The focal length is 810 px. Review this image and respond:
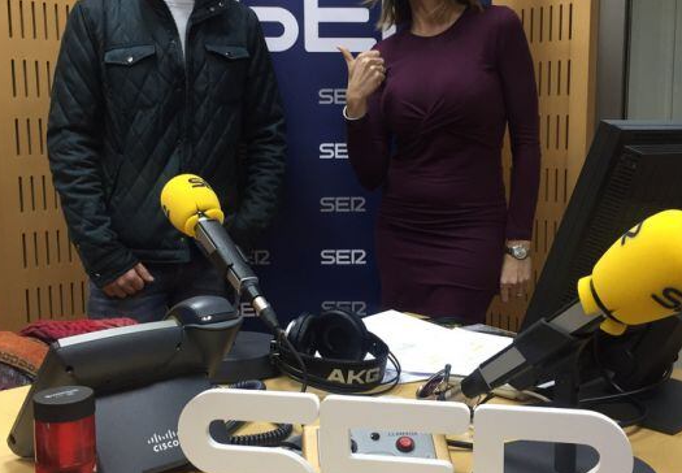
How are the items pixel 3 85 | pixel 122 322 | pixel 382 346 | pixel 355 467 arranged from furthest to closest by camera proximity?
pixel 3 85 → pixel 122 322 → pixel 382 346 → pixel 355 467

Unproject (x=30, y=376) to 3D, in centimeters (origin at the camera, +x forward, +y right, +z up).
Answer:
(161, -61, -27)

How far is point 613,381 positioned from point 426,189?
126cm

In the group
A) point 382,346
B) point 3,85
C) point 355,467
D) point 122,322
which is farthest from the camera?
point 3,85

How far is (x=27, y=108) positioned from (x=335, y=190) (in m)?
1.11

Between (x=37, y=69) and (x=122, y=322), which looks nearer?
(x=122, y=322)

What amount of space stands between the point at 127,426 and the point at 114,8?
1830 millimetres

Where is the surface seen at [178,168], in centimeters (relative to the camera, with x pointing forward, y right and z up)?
(262, -52, 22)

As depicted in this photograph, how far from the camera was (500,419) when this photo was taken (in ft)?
2.99

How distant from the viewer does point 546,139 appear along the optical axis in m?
2.94

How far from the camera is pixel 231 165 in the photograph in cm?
276

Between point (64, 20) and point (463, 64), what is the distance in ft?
4.63

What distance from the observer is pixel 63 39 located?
2.62 meters

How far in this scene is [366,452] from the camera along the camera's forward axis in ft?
3.65

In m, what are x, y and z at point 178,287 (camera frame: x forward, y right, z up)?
(2.71, -0.54, -0.17)

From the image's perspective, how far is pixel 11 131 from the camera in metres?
2.78

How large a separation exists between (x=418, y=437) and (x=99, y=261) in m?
1.65

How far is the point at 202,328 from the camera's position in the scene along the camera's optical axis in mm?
1157

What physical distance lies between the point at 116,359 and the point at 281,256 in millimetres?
1959

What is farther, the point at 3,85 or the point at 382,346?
the point at 3,85

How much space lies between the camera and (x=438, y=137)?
8.34 ft

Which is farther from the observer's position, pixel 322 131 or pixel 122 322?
pixel 322 131

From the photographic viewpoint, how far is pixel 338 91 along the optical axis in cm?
298
